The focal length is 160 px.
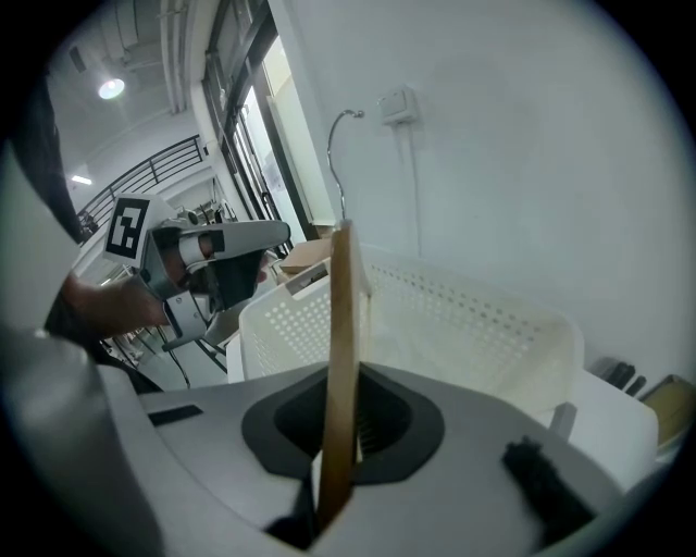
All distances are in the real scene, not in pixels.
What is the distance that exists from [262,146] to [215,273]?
2060 mm

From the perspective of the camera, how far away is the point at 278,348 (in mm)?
281

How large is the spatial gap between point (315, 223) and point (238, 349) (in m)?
1.37

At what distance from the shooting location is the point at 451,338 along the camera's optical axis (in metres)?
0.23

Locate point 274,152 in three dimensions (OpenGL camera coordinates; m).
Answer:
(-0.671, 1.151, -1.211)

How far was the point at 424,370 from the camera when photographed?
0.28 meters

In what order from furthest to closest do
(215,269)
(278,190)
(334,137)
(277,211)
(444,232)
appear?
(277,211), (278,190), (334,137), (444,232), (215,269)

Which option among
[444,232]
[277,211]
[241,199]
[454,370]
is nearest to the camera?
[454,370]

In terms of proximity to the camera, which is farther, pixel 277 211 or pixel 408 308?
pixel 277 211

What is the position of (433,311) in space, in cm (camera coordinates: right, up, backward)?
(13.4, -5.2, -23.9)

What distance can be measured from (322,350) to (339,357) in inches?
11.72

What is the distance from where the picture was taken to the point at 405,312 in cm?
29.2

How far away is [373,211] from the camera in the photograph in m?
0.56

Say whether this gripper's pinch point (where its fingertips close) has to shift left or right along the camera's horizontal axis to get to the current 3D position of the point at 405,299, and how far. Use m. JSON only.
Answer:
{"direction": "right", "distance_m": 0.108}

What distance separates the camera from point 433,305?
234mm

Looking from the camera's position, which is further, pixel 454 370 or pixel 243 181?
pixel 243 181

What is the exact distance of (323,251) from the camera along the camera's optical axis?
0.76m

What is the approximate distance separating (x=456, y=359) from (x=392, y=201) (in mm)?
456

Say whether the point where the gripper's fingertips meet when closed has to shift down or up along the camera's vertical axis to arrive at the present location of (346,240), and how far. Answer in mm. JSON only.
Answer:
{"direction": "up", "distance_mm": 76}

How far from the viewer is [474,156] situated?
0.25m

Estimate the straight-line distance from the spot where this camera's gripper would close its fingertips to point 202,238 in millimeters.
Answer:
161

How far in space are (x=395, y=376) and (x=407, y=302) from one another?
0.21 m

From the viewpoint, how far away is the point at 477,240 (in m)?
0.34

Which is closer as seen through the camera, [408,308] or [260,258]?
[260,258]

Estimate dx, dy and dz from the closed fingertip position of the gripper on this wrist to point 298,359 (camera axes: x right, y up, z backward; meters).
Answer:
(-0.097, -0.117, -0.210)

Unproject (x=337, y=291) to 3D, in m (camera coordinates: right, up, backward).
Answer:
(-0.006, -0.007, -0.093)

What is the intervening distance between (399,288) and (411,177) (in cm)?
32.3
